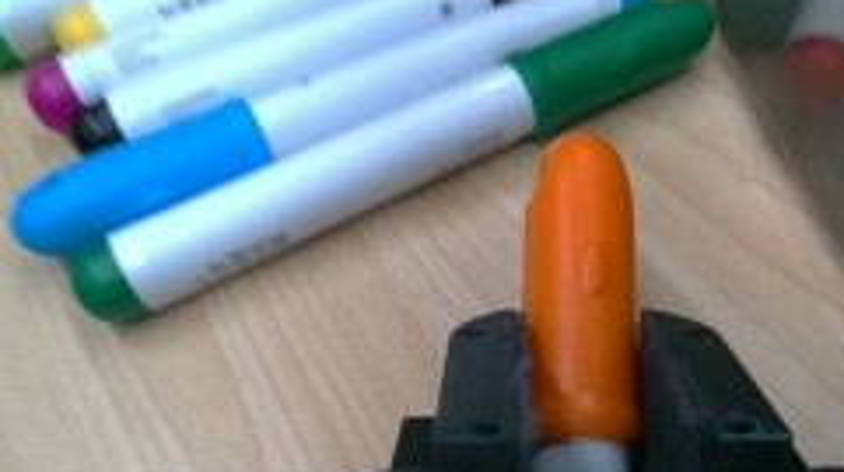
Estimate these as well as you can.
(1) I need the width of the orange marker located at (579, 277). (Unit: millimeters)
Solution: 16 mm
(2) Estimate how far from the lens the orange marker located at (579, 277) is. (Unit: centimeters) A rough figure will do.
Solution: 10 cm
